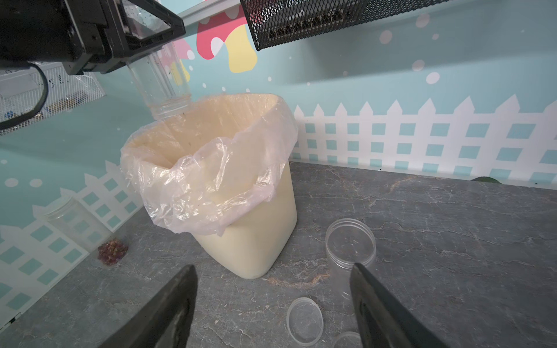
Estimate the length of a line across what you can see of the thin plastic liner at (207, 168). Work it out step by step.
Real size ~ 21.8 cm
Endpoints: (142, 199), (297, 127)
Size in pixels = sqrt((297 - 142)**2 + (199 - 127)**2) = 171 px
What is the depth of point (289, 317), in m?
0.312
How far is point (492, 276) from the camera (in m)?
0.291
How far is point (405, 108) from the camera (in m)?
0.453
